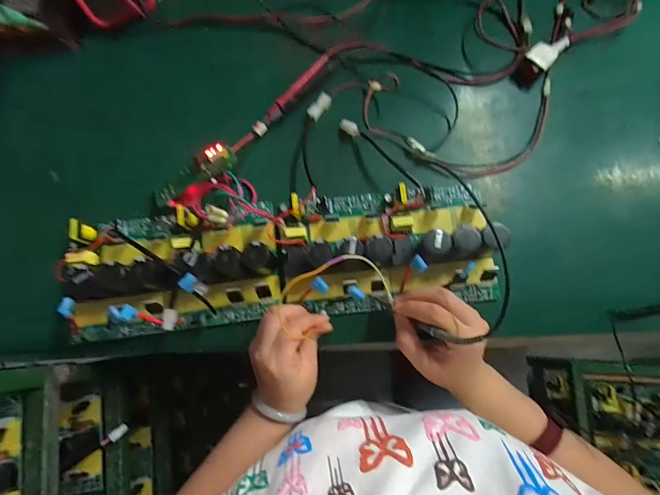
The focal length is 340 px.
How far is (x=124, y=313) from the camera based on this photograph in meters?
0.34

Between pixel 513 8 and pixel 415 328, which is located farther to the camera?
pixel 513 8

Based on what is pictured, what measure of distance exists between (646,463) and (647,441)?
4.4 cm

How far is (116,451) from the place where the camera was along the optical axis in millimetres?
437

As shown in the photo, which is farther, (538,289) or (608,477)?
(538,289)

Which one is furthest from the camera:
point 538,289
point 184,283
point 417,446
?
point 538,289

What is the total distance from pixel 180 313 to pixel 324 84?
1.095 feet

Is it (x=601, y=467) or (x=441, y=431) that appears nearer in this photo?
(x=441, y=431)

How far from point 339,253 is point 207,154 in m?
0.21

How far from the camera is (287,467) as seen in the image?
0.875ft

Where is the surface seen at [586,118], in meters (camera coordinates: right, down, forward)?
(0.343, -0.172, 0.456)

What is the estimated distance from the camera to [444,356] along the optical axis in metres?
0.33

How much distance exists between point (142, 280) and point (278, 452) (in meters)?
0.22

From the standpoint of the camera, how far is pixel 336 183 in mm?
434

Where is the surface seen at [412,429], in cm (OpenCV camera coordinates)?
(7.0, 15.3, 28.8)

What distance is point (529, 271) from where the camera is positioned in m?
0.57

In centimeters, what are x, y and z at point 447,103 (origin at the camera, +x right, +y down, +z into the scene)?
(14.6, -17.9, 42.7)

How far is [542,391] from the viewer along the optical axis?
2.663 feet

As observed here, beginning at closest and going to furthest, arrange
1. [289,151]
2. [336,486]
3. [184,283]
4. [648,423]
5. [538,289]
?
1. [336,486]
2. [184,283]
3. [289,151]
4. [538,289]
5. [648,423]

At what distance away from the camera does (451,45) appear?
0.46 metres

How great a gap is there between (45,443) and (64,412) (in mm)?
143

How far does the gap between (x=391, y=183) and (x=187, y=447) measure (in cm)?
59.0

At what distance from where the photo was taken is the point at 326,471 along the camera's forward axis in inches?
10.05
